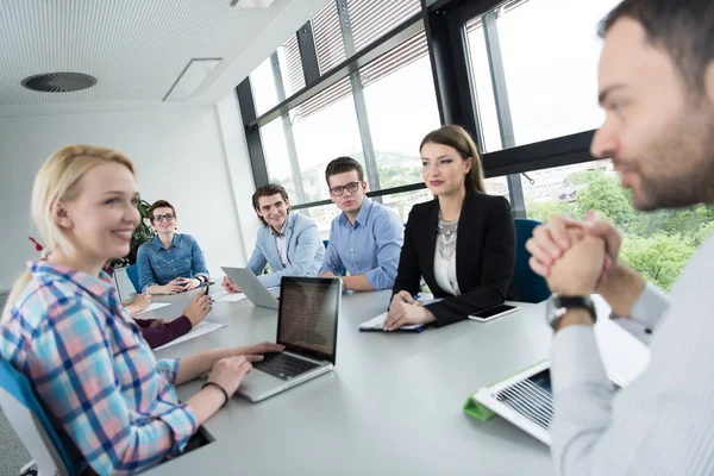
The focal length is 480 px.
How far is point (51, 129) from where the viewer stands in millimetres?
5617

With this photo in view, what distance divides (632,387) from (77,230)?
1201 mm

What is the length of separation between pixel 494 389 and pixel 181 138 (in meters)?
6.10

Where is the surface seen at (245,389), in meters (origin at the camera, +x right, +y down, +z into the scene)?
(-0.31, 0.42, 1.34)

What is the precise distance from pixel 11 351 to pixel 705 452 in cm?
122

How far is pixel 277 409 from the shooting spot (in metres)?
1.22

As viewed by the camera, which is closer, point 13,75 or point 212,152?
point 13,75

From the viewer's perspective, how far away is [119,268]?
537 cm

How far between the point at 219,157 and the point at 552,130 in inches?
191

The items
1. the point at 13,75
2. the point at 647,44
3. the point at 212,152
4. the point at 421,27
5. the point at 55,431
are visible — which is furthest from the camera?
the point at 212,152

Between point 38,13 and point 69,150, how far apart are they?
2598mm

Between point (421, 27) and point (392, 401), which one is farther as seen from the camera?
point (421, 27)

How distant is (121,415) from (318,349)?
0.61 metres

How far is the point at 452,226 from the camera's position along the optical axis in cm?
221

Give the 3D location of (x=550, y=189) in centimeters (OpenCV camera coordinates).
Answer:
(117, -29, 292)

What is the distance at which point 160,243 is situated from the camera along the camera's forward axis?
4172 millimetres

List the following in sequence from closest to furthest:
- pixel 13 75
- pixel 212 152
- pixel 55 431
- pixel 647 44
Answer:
pixel 647 44, pixel 55 431, pixel 13 75, pixel 212 152

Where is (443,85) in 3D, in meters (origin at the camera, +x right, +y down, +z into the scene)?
(0.59, -1.04, 3.28)

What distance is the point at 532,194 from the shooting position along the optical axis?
305cm

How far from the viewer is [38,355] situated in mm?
993

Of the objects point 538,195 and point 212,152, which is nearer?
point 538,195

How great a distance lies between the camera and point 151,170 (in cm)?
612

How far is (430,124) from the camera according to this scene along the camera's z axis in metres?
3.75
